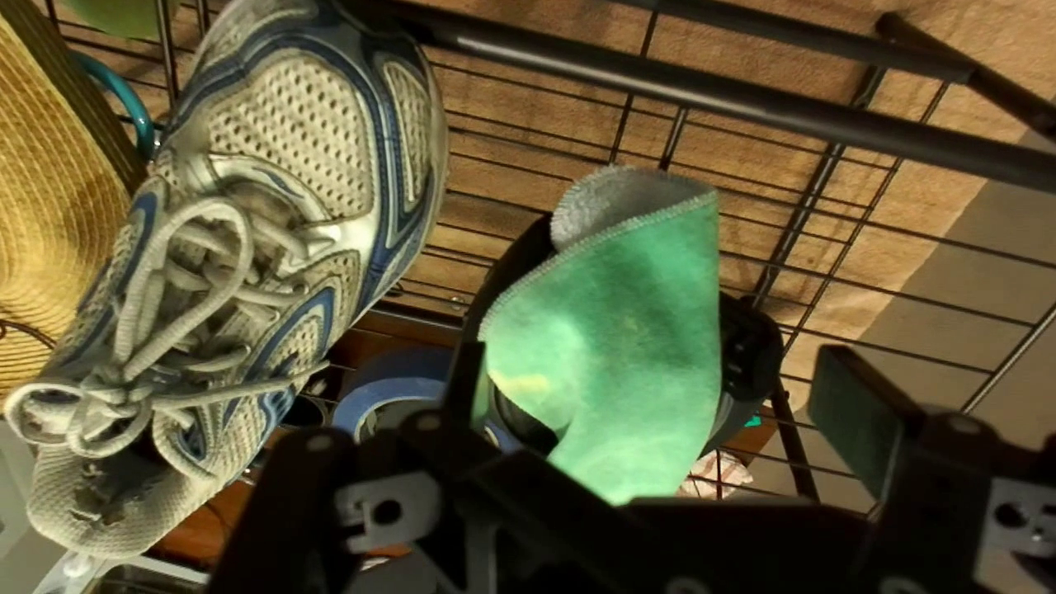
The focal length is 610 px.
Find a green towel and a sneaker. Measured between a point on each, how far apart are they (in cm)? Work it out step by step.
Green towel: at (599, 332), depth: about 23.3 cm
Sneaker: at (287, 203), depth: about 21.9 cm
Difference across the image: about 12.4 cm
Depth difference = 23.3 - 21.9 = 1.4 cm
Straight-line distance = sqrt(difference across the image^2 + depth difference^2) = sqrt(12.4^2 + 1.4^2) = 12.5 cm
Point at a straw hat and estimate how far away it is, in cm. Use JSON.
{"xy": [71, 166], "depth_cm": 25.3}
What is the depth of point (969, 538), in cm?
8.1
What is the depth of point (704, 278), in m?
0.236
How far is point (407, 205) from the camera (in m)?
0.229
